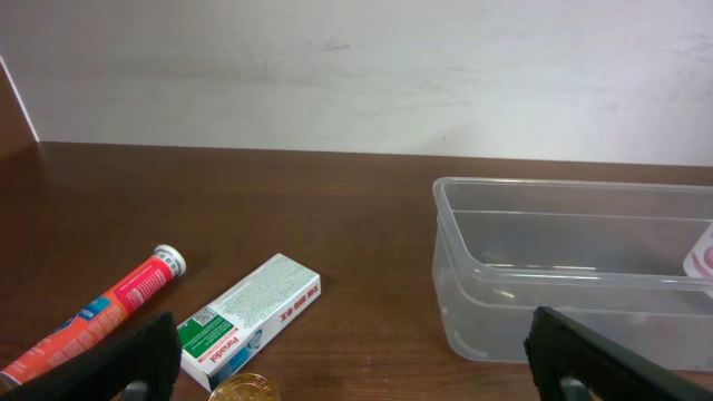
Q1. Would a gripper entering from the left border of the photo reach the orange tube sooner than one entering from the right border?
A1. Yes

Q2. Relative to the orange tube, which way, right or left in the camera view, is the gripper's sideways misalignment?
A2. Right

